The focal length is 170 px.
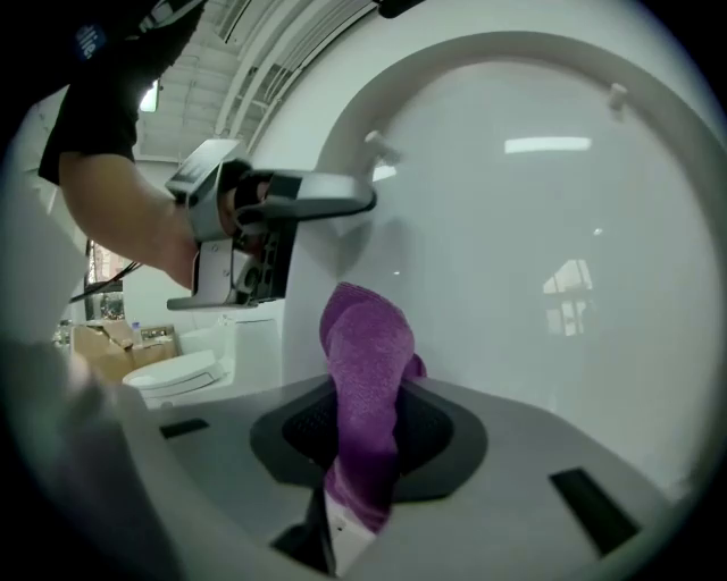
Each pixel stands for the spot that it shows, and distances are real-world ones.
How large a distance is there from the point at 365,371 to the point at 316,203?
11.3 centimetres

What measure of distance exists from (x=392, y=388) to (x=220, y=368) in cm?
79.0

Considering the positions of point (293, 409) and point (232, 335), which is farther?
point (232, 335)

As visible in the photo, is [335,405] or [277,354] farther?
[277,354]

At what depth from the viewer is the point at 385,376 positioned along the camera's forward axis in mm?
84

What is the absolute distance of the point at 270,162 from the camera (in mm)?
1044

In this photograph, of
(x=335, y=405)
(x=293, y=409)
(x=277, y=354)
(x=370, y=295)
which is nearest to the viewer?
(x=293, y=409)

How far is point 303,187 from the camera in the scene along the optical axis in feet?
0.335

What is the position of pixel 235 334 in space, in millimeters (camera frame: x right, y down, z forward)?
(-499, 165, 542)

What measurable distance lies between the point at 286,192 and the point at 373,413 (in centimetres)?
14.4

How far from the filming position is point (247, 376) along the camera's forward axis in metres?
0.545

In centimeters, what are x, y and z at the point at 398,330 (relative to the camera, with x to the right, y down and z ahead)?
(1.7, 2.3, 9.7)

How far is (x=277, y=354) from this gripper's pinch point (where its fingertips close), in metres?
0.697

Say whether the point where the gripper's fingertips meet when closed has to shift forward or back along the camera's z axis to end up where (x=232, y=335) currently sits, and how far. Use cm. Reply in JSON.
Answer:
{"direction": "forward", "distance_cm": 58.8}

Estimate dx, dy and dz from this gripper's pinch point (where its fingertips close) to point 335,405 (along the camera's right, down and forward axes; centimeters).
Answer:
(-1.0, 0.9, -2.6)

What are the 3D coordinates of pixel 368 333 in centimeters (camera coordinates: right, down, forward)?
(0.0, 2.4, 9.5)

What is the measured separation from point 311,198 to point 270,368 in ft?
2.430

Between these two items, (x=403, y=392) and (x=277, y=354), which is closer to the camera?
(x=403, y=392)

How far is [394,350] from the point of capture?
0.093 metres

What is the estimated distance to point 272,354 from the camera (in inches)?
24.95

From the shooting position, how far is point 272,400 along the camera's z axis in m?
0.064

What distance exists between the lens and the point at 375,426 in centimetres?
7.5

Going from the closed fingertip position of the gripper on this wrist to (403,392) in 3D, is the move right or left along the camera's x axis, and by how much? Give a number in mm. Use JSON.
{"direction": "right", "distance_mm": 26}

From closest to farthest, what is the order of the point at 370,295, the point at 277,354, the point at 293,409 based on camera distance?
1. the point at 293,409
2. the point at 370,295
3. the point at 277,354

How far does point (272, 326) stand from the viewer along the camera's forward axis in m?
0.651

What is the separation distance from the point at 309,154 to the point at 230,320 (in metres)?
0.926

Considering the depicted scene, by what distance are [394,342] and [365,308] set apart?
2.6 cm
